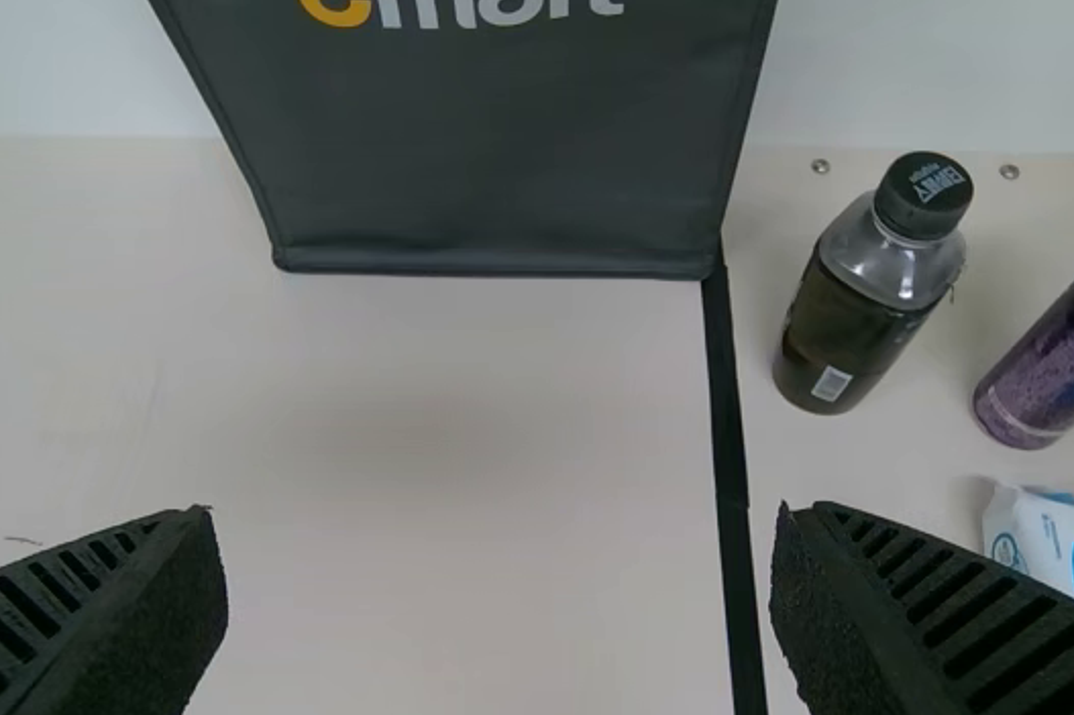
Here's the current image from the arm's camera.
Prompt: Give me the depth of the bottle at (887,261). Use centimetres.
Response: 39.4

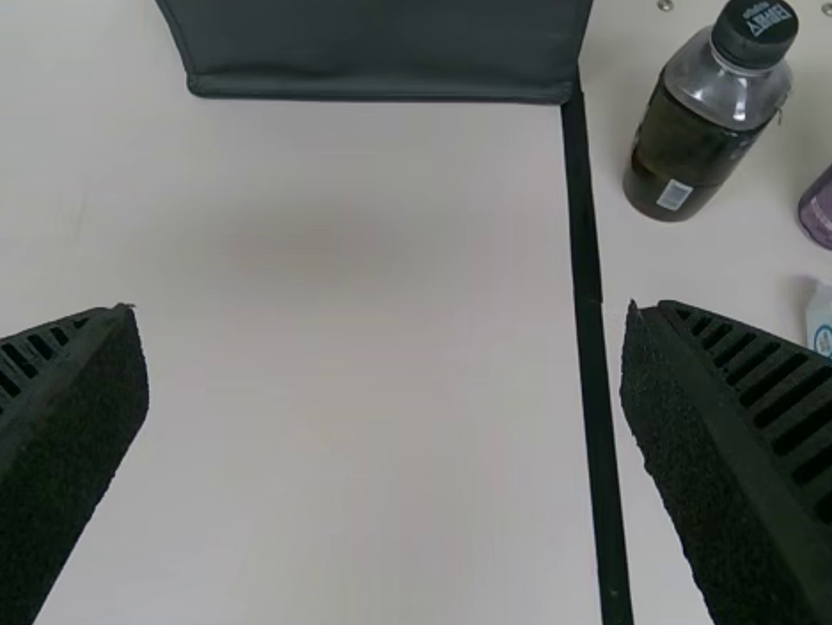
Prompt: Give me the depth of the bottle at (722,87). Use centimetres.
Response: 39.3

